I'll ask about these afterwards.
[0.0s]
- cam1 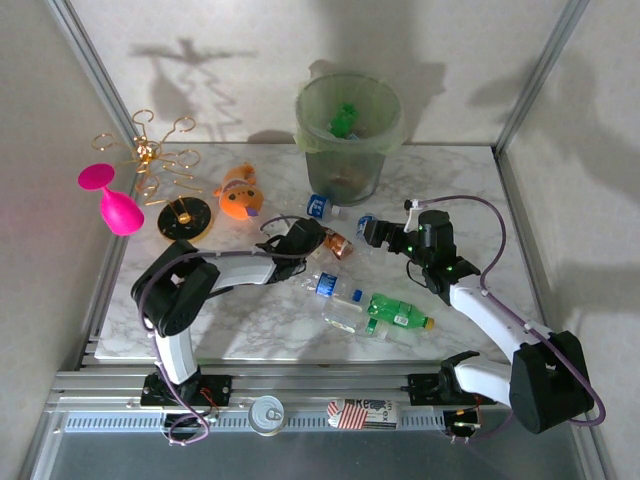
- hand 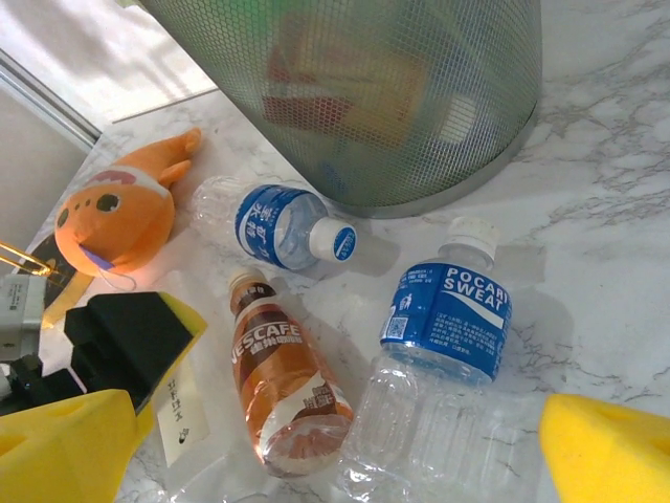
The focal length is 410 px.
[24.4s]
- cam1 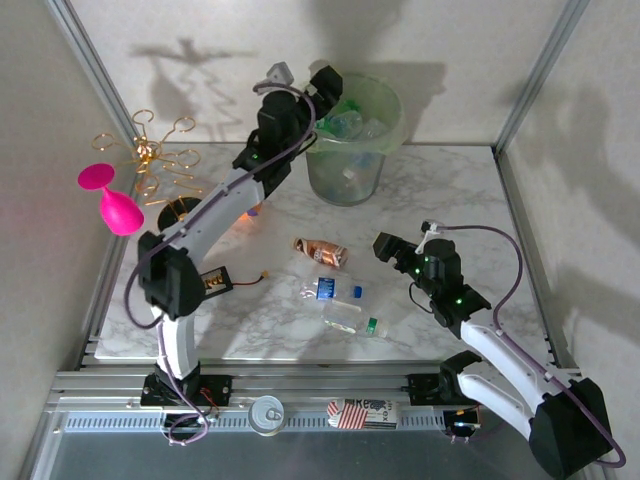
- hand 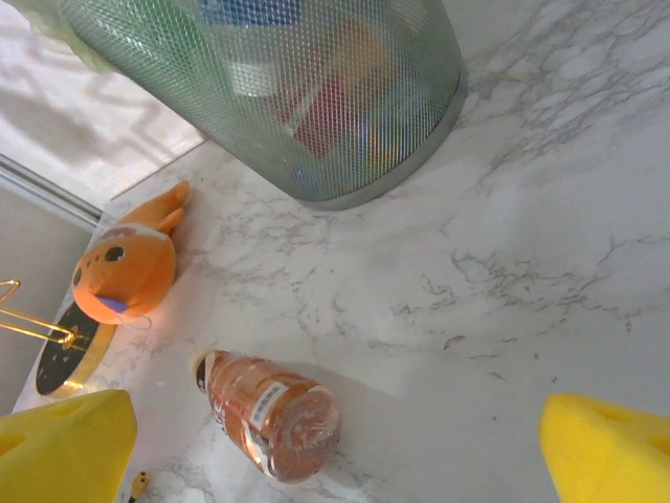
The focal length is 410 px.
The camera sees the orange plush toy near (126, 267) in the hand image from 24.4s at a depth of 17 inches.
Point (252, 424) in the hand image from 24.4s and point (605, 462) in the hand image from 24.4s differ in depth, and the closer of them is point (605, 462) in the hand image from 24.4s.
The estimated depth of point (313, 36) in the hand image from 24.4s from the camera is 10 inches.
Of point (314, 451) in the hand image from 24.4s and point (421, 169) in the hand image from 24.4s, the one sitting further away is point (421, 169) in the hand image from 24.4s.
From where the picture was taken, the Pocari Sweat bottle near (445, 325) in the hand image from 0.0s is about 8 inches away.
